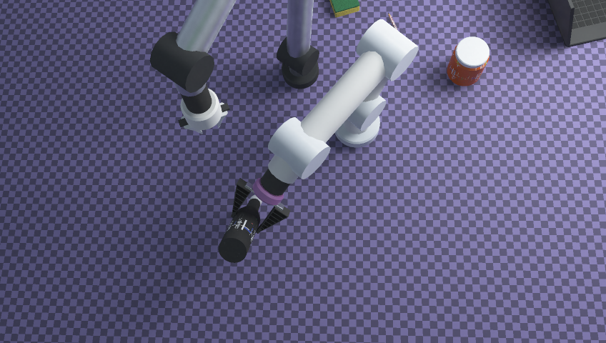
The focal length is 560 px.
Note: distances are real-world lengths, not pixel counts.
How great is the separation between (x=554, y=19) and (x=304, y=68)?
68.7 centimetres

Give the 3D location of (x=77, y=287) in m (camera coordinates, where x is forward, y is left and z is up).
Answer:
(1.374, 0.553, -0.285)

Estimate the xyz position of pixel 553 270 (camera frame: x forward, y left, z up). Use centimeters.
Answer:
(130.7, -58.4, -23.1)

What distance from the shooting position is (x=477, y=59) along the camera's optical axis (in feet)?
4.413

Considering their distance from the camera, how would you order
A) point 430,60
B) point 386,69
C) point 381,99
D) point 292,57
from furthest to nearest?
point 430,60, point 292,57, point 381,99, point 386,69

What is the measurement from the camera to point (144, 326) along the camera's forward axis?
1337 millimetres

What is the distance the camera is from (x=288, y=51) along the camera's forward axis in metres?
1.363

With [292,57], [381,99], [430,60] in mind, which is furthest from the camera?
[430,60]

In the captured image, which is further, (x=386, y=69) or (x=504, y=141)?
(x=504, y=141)

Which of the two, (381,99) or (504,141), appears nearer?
(381,99)

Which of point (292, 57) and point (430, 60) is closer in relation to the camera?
point (292, 57)

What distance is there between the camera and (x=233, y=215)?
1.247m

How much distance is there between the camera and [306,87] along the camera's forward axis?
147.3cm

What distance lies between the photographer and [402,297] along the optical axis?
1.314 m

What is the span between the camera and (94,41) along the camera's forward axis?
156.4 cm

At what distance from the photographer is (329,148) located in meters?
1.161

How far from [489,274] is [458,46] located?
1.804 feet

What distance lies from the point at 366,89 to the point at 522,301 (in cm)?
61.6

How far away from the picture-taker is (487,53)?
1.348 metres

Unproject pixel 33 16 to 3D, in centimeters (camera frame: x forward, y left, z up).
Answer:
(160.2, 77.0, 44.5)

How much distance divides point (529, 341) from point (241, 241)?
695 mm

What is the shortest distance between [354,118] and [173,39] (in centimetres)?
47.7

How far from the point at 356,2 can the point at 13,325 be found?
1.195 meters
